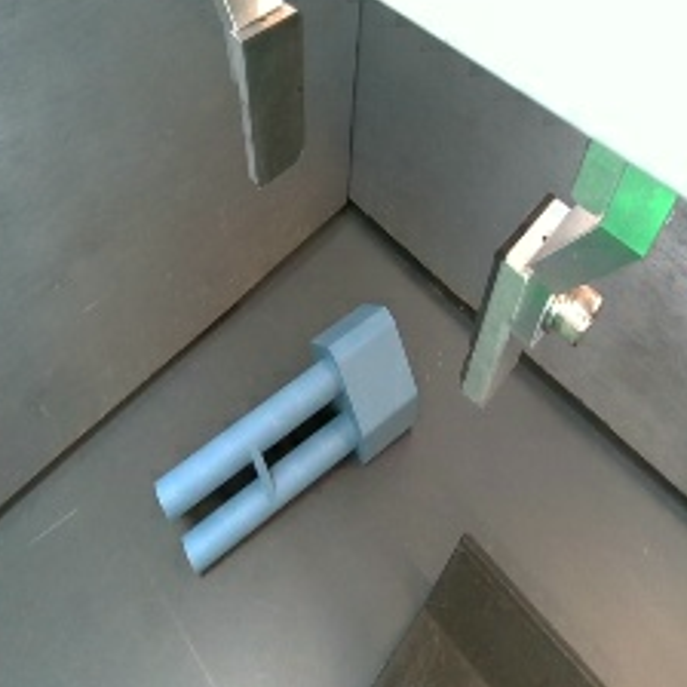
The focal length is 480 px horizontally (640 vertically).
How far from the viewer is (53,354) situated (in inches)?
11.70

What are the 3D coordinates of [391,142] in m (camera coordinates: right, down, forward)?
(0.038, -0.121, 0.388)

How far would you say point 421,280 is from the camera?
37.9cm

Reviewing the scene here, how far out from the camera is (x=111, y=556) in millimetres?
280

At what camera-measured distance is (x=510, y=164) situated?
342 millimetres

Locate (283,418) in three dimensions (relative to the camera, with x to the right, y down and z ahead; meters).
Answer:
(-0.034, 0.032, 0.269)

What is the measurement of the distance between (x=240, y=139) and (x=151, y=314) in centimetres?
11.6

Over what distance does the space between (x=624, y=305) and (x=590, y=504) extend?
0.10 meters

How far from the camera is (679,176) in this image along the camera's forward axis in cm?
6.1

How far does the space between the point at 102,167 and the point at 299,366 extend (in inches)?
6.37

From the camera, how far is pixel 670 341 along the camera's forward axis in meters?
0.29

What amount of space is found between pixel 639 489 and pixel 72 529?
0.35 meters

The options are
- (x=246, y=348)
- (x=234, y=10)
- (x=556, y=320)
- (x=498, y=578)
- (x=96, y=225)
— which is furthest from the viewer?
(x=246, y=348)

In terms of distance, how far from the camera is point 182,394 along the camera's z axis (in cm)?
33.1

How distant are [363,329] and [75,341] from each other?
185 millimetres

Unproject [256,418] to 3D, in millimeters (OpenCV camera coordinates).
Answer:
(-49, 32, 268)

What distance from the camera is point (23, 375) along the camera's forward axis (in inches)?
11.38

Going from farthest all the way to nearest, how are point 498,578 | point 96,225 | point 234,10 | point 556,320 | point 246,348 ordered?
point 246,348 > point 96,225 > point 498,578 > point 234,10 > point 556,320

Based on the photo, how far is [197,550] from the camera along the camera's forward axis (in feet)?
0.86

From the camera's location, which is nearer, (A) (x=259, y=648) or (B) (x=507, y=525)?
(A) (x=259, y=648)

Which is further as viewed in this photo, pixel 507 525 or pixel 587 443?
pixel 587 443

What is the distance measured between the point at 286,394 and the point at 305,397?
11 mm

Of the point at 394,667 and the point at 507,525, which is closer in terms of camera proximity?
the point at 394,667
